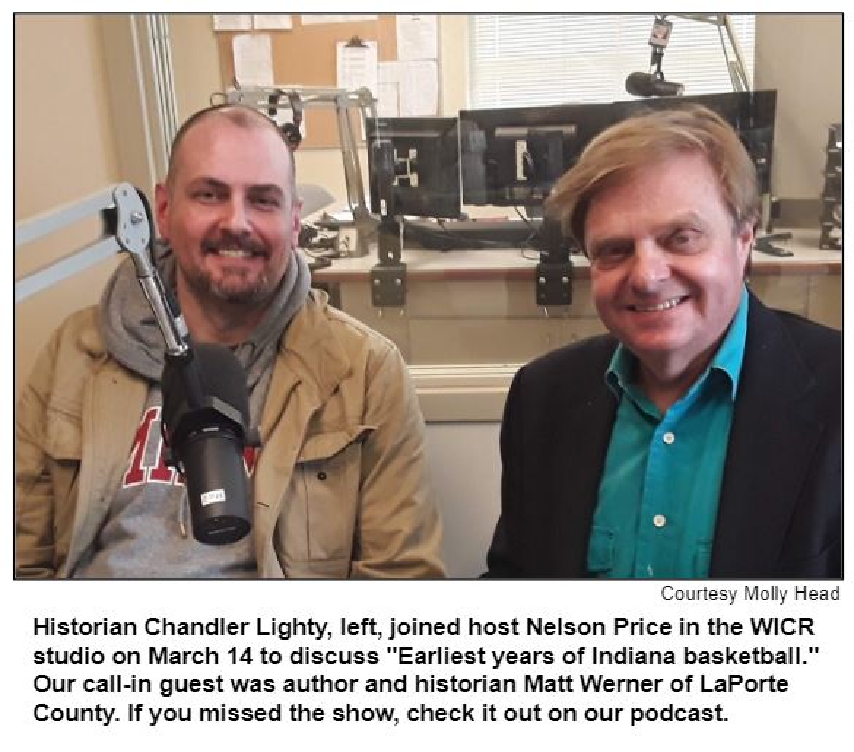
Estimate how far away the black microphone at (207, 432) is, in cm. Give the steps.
Opposite edges: (203, 344), (208, 545)
Actual size across the view: about 17.6 cm
Apparent size = sqrt((208 - 203)^2 + (545 - 344)^2) = 201 px
Focal length: about 790 px
Depth = focal length * actual size / apparent size = 790 * 17.6 / 201 = 69.2 cm
